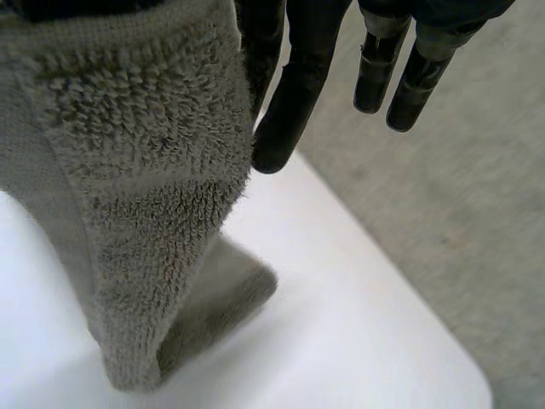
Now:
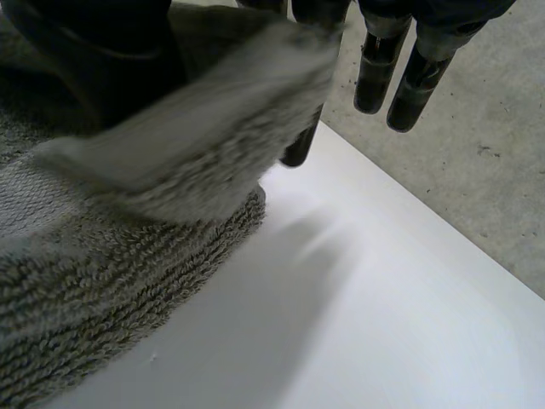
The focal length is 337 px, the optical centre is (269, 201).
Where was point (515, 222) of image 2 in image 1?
[459, 298]
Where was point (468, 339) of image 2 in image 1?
[396, 374]
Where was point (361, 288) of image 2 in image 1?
[330, 329]
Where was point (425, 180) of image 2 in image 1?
[401, 253]
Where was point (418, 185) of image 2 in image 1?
[395, 255]
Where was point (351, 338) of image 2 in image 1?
[316, 359]
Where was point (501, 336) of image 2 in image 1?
[423, 377]
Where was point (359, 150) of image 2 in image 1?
[357, 220]
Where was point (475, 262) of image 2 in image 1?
[424, 321]
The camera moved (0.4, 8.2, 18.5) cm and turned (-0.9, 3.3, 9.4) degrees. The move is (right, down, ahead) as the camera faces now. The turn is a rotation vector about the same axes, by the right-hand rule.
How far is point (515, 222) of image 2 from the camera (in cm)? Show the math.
Match in image 1: (459, 298)
Lens distortion: small
With the camera's turn undone = (459, 298) rotated by (0.9, -3.3, -9.4) degrees = (446, 260)
Parallax in x = 446 - 515 = -69 px
Pixels from centre = 446 - 269 = 177 px
Depth = (focal length * move right - pixels from centre * move ahead) / parallax = (337 * 0.4 - 177 * 18.5) / (-69) = (134.8 - 3274.5) / (-69) = -3139.7 / (-69) = 45.5 cm
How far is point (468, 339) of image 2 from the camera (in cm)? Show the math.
Match in image 1: (396, 374)
Lens distortion: small
With the camera's turn undone = (396, 374) rotated by (0.9, -3.3, -9.4) degrees = (399, 343)
Parallax in x = 399 - 468 = -69 px
Pixels from centre = 399 - 269 = 130 px
Depth = (focal length * move right - pixels from centre * move ahead) / parallax = (337 * 0.4 - 130 * 18.5) / (-69) = (134.8 - 2405) / (-69) = -2270.2 / (-69) = 32.9 cm
